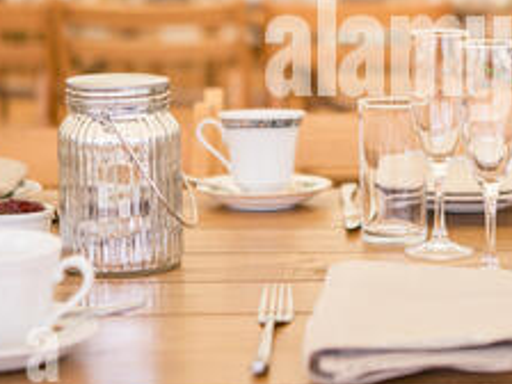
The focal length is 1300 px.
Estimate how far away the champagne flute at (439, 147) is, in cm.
123.8
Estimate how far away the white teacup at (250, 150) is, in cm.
154.7
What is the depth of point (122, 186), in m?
1.218
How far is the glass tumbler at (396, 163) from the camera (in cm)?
133.1
